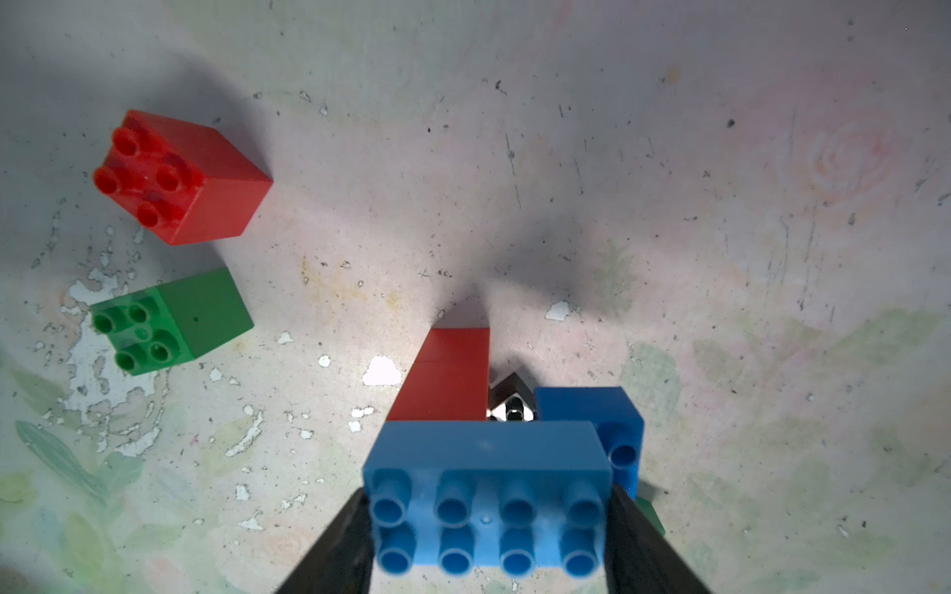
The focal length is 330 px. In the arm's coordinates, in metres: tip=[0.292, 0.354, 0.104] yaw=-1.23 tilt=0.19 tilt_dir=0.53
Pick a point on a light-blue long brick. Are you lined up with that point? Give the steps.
Light-blue long brick: pixel (483, 464)
Where the gripper would land: (482, 498)
Gap right in the picture: about 0.000 m
Gap up in the picture: about 0.022 m
Picture right, in the arm's axes = (cos(yaw), sin(yaw)) = (cos(-1.23), sin(-1.23)) = (0.334, -0.942)
Picture up, in the arm's axes = (-sin(yaw), cos(yaw)) = (0.942, 0.334)
Move = gap right * picture right + gap up * picture up = 0.000 * (0.334, -0.942) + 0.022 * (0.942, 0.334) = (0.021, 0.007) m
Target = tip + move = (0.292, 0.354) + (0.021, 0.007) = (0.313, 0.361) m
Distance to move = sqrt(0.021^2 + 0.007^2) = 0.022 m
Lined up (within 0.02 m)? 0.022 >= 0.02, so no
